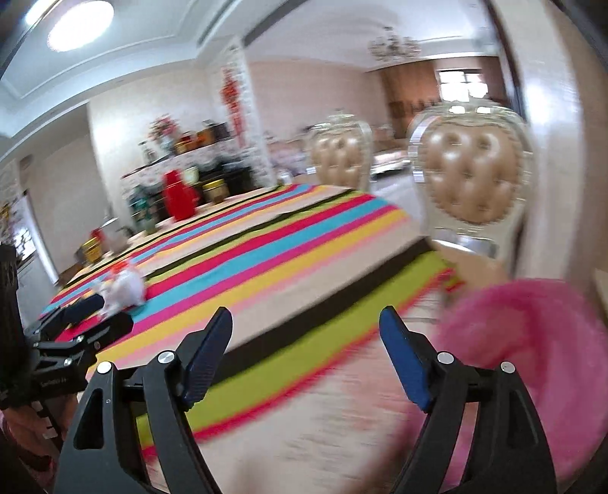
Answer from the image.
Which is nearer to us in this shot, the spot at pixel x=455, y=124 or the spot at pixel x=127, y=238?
spot at pixel x=455, y=124
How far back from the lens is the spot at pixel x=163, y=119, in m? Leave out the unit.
2.154
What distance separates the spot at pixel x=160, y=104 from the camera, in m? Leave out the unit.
2.205
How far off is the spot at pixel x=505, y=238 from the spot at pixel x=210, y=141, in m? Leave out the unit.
3.053
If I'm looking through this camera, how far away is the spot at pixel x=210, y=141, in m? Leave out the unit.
2.557
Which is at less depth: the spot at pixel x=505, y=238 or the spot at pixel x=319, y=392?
spot at pixel x=319, y=392
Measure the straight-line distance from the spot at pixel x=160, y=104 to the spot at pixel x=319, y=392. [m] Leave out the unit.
3.484
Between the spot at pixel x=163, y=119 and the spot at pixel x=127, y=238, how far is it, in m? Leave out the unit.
2.258
